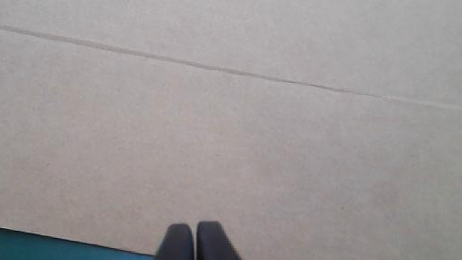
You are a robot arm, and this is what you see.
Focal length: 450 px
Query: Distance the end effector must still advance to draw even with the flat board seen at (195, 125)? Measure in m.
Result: about 0.116 m
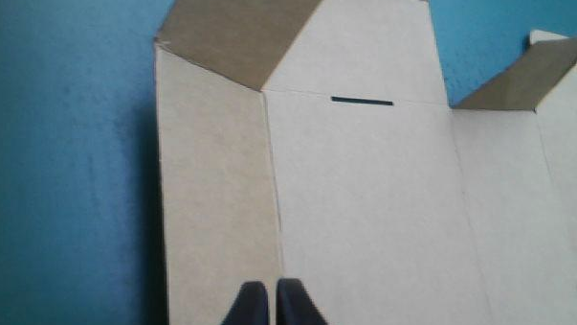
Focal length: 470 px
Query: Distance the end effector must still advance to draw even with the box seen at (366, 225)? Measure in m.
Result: about 0.222 m
